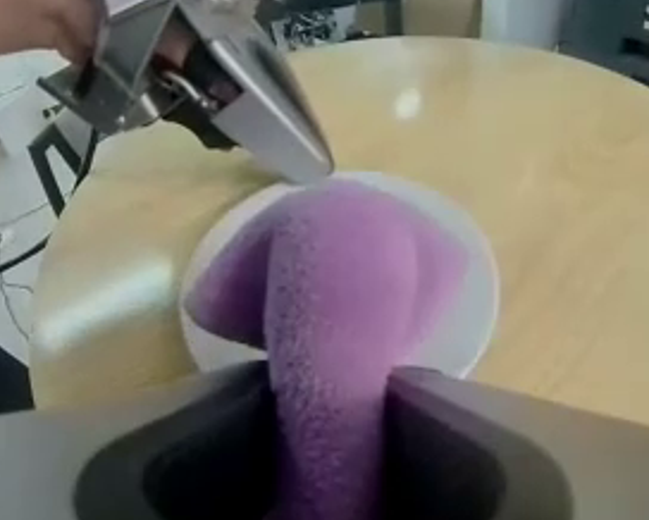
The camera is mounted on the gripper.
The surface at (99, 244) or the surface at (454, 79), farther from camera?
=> the surface at (454, 79)
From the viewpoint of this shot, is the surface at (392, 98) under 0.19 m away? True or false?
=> false
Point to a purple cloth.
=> (337, 294)
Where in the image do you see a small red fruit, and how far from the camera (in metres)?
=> not in frame
